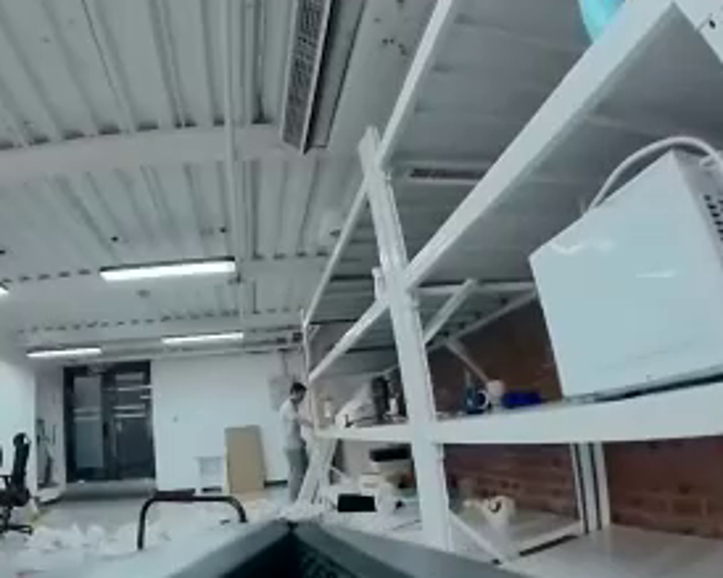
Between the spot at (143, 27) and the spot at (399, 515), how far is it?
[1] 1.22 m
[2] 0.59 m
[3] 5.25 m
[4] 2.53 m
4
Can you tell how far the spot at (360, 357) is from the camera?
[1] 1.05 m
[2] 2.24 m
2
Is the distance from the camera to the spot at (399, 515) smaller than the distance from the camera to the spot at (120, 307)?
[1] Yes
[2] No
1
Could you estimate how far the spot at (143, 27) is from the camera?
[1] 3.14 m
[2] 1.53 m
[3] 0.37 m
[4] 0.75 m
2
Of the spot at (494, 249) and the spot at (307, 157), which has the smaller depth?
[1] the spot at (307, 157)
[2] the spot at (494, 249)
2
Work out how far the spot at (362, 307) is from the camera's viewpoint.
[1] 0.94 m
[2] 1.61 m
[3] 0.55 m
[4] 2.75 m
4
